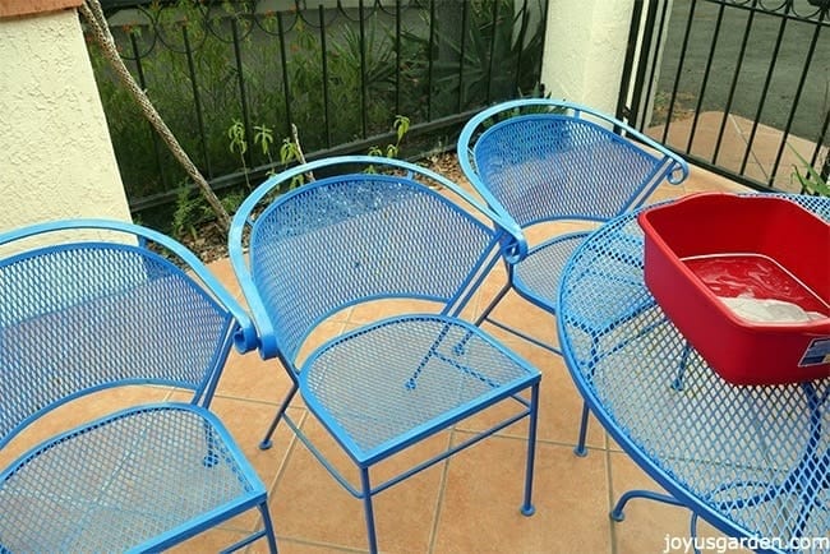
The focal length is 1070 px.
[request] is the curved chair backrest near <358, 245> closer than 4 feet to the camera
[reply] No
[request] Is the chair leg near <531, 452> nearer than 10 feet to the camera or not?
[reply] Yes
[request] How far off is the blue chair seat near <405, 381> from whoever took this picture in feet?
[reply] 6.6
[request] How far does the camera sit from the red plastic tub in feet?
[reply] 5.8
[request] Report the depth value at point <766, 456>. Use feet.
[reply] 5.2
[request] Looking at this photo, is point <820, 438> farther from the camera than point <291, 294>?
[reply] No
